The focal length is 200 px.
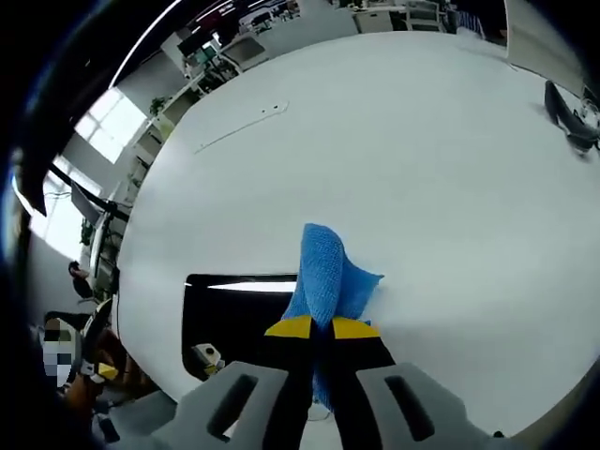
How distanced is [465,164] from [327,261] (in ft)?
0.689

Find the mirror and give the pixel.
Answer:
(238, 314)

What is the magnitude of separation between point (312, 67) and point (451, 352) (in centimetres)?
68.1

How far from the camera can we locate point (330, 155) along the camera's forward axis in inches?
9.91

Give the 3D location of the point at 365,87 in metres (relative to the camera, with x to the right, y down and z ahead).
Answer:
(0.103, -0.273, 0.302)

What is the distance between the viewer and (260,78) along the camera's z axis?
21.69 inches

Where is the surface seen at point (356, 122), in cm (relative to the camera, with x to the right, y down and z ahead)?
(6.8, -16.1, 26.4)

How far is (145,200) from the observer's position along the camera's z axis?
501 millimetres

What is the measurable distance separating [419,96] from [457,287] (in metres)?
0.309

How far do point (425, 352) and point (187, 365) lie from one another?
0.304 meters

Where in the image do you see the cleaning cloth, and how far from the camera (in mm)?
(329, 271), 113 mm

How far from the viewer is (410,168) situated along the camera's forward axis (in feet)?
0.663

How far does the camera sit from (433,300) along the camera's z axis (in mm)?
142

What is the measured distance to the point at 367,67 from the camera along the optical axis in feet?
1.121

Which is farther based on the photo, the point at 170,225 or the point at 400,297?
the point at 170,225

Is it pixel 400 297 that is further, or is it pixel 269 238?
pixel 269 238

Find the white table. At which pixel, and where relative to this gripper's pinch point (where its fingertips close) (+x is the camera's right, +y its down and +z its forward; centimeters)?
(421,169), offset (11.5, -12.4, 6.9)

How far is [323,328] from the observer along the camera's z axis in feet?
0.316

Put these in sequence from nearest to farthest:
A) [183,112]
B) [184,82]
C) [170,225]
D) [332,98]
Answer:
[332,98] → [170,225] → [183,112] → [184,82]

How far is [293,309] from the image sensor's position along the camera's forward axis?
120 mm
